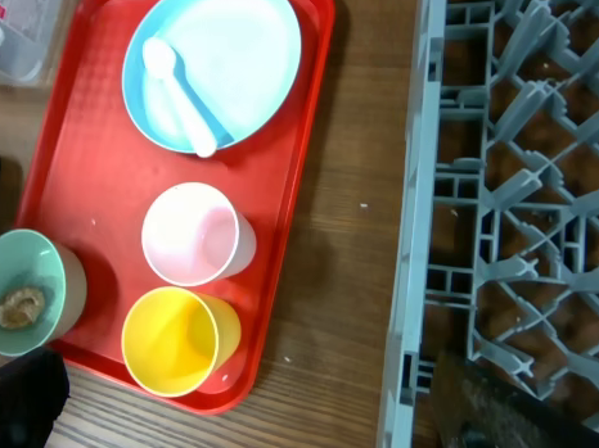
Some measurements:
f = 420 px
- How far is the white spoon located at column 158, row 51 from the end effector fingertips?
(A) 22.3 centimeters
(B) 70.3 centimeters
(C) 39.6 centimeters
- (C)
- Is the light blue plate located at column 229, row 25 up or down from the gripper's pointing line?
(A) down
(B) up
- (B)
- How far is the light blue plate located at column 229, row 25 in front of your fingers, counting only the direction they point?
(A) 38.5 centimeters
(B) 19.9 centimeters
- (A)
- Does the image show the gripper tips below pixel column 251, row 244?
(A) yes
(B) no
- (A)
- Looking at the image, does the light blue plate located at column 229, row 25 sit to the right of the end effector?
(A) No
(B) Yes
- (A)
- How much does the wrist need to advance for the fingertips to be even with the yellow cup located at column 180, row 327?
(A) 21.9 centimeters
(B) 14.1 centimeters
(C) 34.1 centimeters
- (A)
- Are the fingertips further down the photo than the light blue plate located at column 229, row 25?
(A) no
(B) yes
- (B)
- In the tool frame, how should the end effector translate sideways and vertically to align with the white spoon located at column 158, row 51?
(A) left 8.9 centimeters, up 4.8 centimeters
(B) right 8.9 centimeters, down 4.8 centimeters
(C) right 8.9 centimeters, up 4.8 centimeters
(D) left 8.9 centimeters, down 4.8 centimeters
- (A)
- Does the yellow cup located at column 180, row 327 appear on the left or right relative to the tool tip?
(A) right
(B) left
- (B)
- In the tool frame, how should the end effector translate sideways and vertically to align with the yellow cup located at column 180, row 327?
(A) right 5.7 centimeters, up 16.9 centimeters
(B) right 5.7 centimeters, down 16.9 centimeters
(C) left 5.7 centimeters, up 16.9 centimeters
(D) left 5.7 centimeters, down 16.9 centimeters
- (D)
